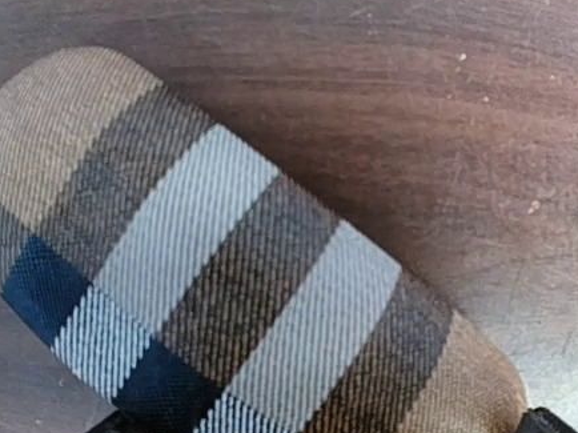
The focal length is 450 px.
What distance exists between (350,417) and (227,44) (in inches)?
4.06

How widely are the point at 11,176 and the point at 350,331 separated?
78 millimetres

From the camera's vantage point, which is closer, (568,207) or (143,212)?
(143,212)

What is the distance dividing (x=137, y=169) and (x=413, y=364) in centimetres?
6.9

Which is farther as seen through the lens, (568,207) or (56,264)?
(568,207)

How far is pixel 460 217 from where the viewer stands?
4.77 inches

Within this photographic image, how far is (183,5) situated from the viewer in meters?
0.124

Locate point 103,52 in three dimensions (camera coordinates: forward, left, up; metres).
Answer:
(0.100, 0.046, 0.040)

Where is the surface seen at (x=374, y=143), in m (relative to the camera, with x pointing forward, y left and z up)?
(0.122, -0.024, 0.020)

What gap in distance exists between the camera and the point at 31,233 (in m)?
0.082

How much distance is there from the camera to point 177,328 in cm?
8.1

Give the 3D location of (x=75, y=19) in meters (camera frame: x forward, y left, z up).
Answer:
(0.125, 0.071, 0.063)

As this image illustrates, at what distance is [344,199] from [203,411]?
6.8 centimetres

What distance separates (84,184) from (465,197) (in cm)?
9.9

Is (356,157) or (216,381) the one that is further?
(356,157)

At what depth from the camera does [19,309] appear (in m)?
0.086

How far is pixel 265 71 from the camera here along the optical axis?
12.3 cm

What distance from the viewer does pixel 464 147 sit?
0.121 meters

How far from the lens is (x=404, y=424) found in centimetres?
8.3

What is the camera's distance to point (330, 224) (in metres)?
0.097

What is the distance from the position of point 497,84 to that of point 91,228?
116 mm
